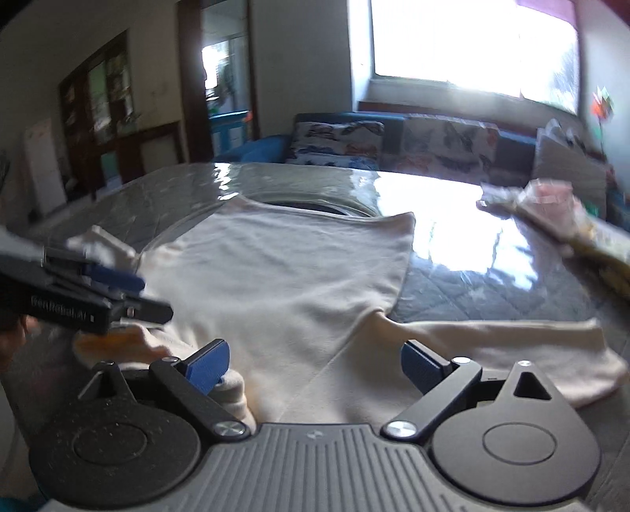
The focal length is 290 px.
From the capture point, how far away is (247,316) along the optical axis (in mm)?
233

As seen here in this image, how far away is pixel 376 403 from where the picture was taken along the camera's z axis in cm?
16.0

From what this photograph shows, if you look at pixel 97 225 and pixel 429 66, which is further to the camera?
pixel 429 66

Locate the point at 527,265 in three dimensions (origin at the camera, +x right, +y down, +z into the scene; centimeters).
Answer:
(25.3, -1.0, 28.2)

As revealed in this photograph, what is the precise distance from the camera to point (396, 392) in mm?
166

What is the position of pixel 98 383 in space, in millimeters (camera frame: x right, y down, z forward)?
(-67, 34, 67)

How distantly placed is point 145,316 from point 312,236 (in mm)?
221

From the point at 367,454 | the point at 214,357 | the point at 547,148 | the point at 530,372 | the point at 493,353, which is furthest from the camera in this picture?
the point at 547,148

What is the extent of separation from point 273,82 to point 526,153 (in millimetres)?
1896

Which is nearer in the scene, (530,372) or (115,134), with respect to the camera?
(530,372)

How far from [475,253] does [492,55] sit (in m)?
2.753

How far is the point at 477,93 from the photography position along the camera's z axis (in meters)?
1.824

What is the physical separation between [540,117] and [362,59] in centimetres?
160.4

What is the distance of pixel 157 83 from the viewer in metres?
2.224

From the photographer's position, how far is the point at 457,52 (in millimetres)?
1823

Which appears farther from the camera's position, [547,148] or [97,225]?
[547,148]

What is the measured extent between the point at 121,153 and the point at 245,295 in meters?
3.181

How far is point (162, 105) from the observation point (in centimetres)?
234.6

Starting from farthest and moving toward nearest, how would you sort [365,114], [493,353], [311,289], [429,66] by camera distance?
[429,66], [365,114], [311,289], [493,353]

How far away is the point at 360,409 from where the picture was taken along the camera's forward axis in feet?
0.516

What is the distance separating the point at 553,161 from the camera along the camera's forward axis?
49.14 inches

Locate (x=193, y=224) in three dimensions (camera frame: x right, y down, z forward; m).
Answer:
(-0.185, -0.075, 0.410)

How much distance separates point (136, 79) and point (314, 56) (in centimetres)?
217.3
